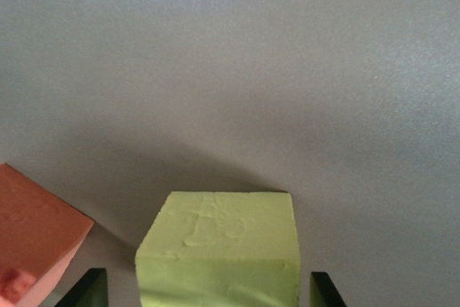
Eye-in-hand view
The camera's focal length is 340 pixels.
how much do we translate the arm in the plane perpendicular to the gripper's axis to target the orange block -> 3.5 inches to the left, 1.1 inches up
